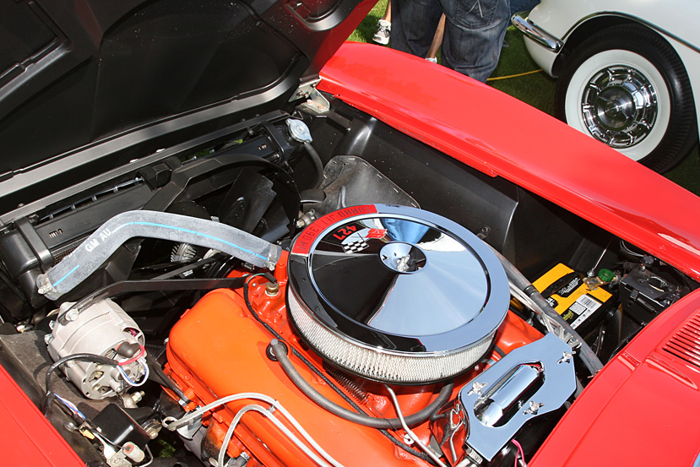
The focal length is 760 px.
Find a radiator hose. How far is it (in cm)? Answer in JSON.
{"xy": [158, 230], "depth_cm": 128.7}
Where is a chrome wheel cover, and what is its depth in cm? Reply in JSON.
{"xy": [620, 106], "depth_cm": 291.9}
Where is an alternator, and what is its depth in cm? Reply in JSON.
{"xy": [100, 342], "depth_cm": 126.3}
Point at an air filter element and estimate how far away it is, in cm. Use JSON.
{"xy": [395, 293], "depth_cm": 124.8}
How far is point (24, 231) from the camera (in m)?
1.30
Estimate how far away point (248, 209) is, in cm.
151.9
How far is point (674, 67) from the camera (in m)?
2.65
